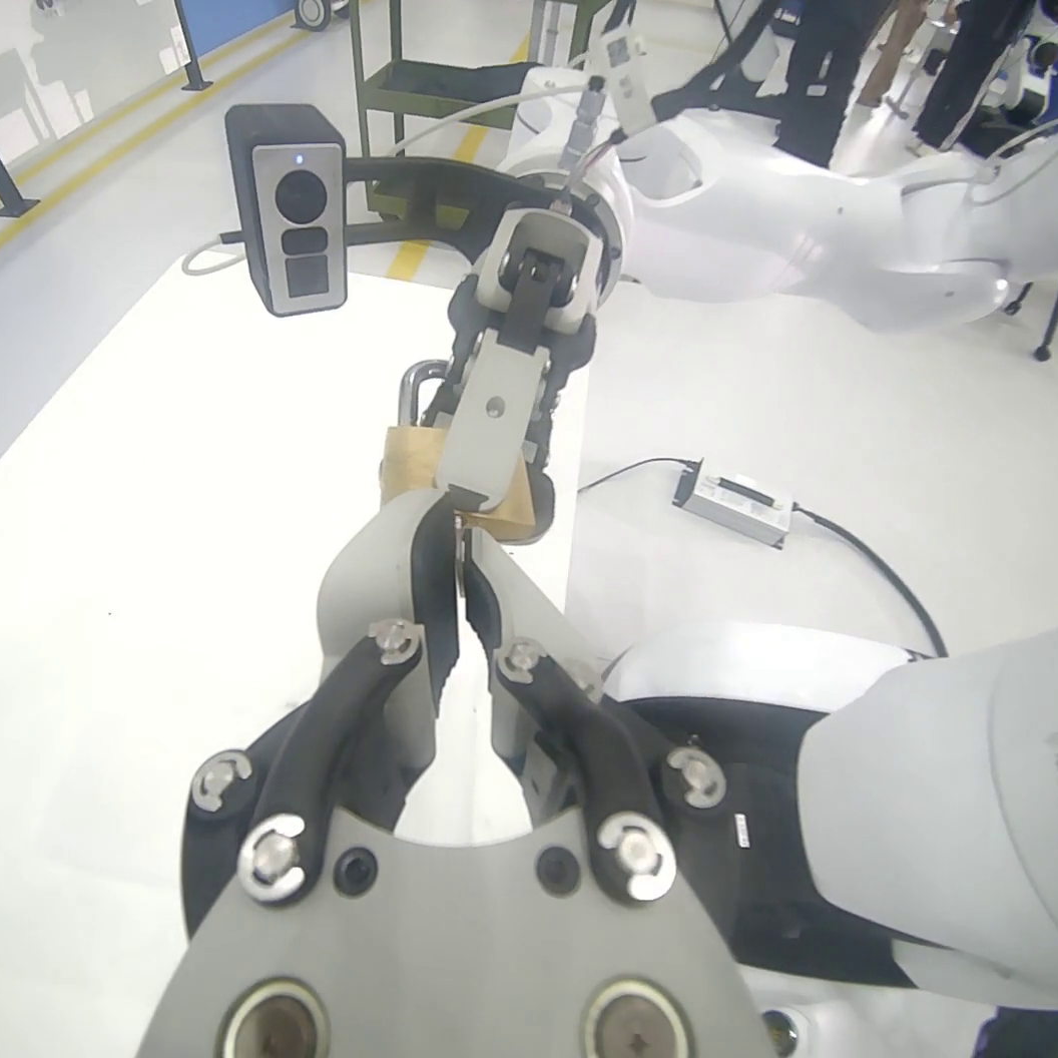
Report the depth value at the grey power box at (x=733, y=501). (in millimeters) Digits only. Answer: 1172
